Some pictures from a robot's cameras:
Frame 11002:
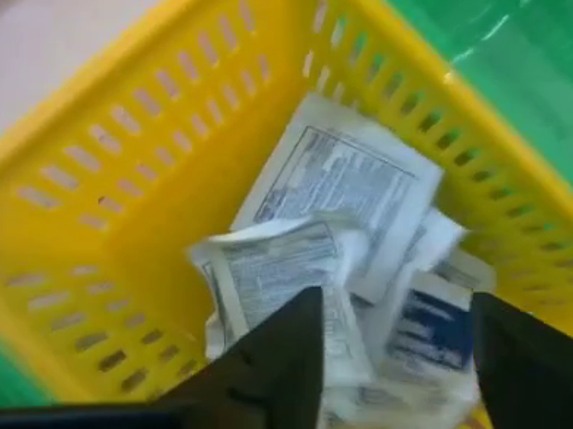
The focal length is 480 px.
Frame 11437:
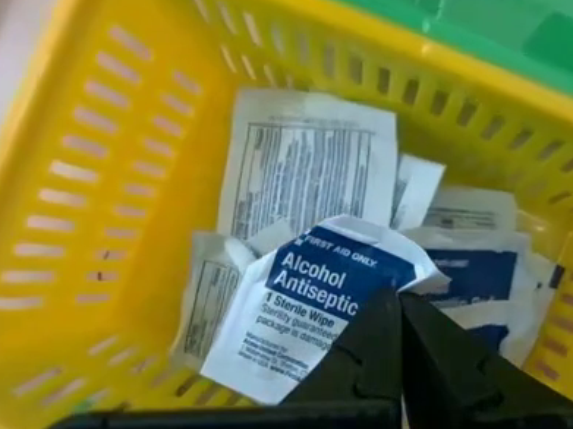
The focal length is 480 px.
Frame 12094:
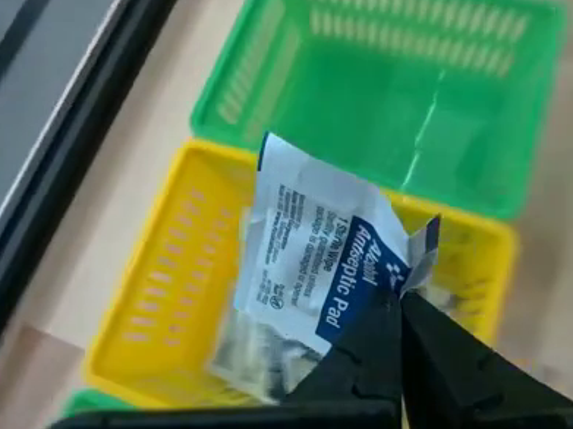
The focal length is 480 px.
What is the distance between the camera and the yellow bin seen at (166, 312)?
9.3 inches
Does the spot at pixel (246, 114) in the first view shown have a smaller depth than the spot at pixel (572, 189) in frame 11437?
No
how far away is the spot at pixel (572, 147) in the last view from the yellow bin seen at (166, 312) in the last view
9.0 inches
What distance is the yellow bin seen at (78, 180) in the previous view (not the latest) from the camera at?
5.2 inches
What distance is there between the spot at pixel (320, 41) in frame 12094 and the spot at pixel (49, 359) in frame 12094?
9.2 inches
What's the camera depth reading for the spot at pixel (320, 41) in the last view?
11.3 inches
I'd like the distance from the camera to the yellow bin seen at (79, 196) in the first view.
5.5 inches
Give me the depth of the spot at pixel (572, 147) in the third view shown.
9.4 inches
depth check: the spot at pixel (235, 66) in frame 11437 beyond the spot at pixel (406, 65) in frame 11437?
Yes
